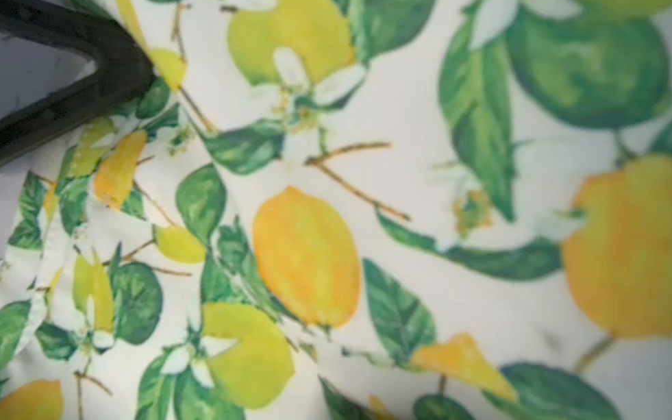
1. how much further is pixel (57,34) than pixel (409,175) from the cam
Around 1.9 inches.
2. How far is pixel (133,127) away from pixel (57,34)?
Around 1.1 inches.
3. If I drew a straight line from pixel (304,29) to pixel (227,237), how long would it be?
Around 2.0 inches.
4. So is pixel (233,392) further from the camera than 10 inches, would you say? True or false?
False.
